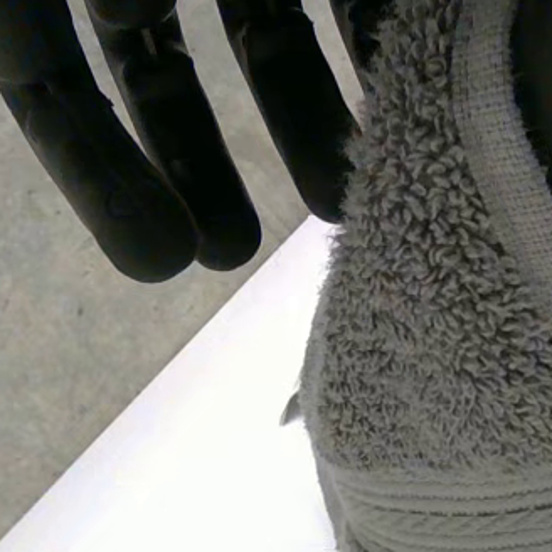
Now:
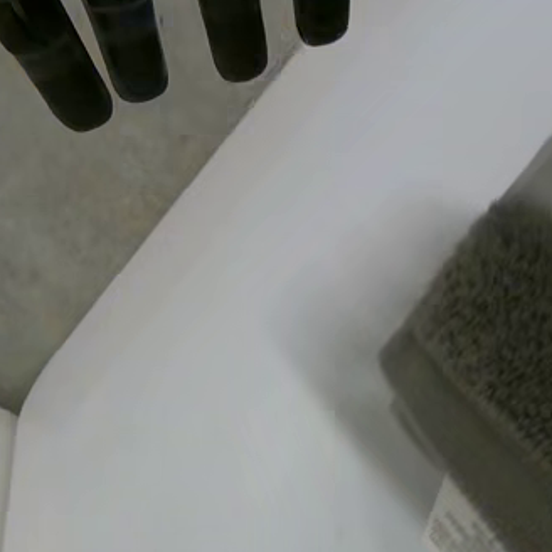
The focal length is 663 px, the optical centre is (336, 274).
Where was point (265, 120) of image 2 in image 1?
[160, 398]
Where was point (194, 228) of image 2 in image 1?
[82, 499]
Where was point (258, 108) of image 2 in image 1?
[157, 383]
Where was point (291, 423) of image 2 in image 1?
out of view
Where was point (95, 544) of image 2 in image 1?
out of view
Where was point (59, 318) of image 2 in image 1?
out of view
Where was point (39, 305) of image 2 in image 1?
out of view
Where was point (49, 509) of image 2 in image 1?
out of view
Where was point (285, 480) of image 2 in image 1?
out of view
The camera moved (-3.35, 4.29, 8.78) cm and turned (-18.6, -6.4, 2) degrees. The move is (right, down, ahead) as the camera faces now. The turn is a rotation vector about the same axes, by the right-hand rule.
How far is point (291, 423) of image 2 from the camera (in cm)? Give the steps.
In image 1: out of view, so can't triangulate
Estimated depth ≈ 27.1 cm
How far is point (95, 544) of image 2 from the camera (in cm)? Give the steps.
In image 1: out of view, so can't triangulate
Estimated depth ≈ 34.5 cm
